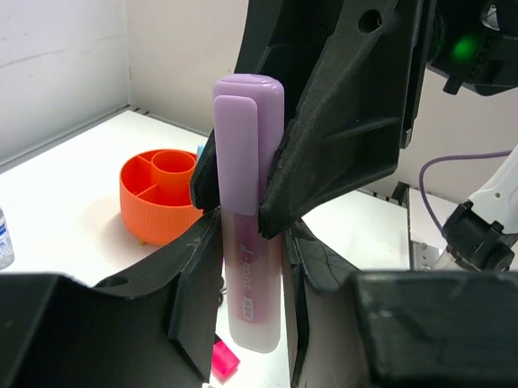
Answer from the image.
(1) What is the depth value of the pink cap at column 225, row 361 in cm?
Solution: About 39 centimetres
(2) Find the left/right offset of the pink cap at column 225, row 361 relative to the tips of the gripper. Report lengths in cm.
Solution: Left: 4 centimetres
